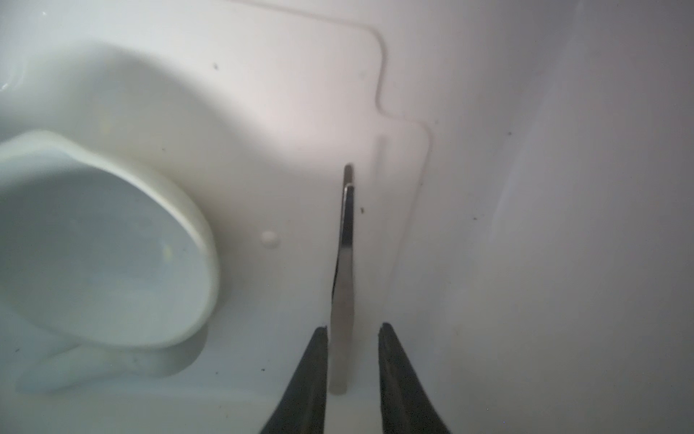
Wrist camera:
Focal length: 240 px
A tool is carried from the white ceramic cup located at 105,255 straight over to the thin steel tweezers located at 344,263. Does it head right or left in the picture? right
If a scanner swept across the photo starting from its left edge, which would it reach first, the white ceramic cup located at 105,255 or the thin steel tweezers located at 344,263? the white ceramic cup
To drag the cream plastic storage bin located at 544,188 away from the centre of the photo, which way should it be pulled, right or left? right
